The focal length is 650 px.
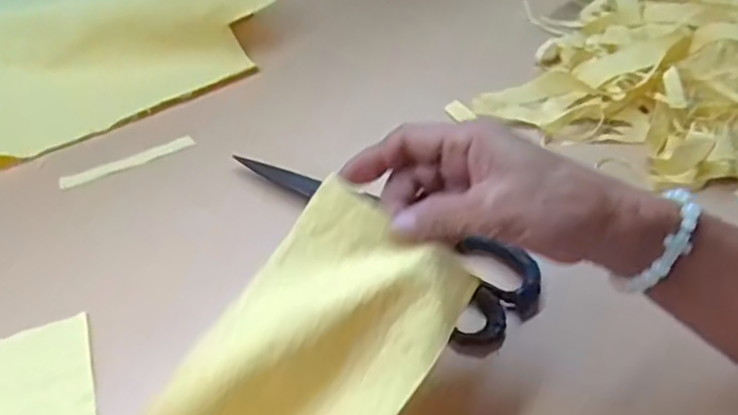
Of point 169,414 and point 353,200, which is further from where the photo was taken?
point 353,200

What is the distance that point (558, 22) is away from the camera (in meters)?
0.61

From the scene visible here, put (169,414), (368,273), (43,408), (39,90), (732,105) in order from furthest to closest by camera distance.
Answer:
(39,90), (732,105), (43,408), (368,273), (169,414)

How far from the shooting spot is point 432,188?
33.3 cm

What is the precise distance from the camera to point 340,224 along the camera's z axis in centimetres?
31.5

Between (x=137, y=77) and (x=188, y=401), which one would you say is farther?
(x=137, y=77)

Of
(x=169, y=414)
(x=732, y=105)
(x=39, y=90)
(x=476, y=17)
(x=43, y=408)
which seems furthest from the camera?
(x=476, y=17)

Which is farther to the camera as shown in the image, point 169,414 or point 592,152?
point 592,152

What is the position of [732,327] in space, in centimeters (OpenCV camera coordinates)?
(17.6, 5.8, 31.4)

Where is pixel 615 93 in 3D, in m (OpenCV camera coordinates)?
(0.195, -0.090, 0.513)

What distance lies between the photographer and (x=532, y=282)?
0.39 meters

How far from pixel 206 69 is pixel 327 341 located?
0.35 m

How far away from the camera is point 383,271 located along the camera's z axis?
1.004 feet

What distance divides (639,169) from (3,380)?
0.44 meters

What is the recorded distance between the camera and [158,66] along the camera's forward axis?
56.9 cm

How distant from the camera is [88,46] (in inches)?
21.55

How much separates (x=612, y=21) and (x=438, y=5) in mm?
173

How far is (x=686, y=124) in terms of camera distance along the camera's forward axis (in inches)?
19.18

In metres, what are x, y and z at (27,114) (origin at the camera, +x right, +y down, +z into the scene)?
(-0.275, -0.075, 0.521)

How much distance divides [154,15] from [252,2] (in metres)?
0.09

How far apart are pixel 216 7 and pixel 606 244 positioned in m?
0.40

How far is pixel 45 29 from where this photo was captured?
55.0cm

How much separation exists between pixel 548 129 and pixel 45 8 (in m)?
0.44
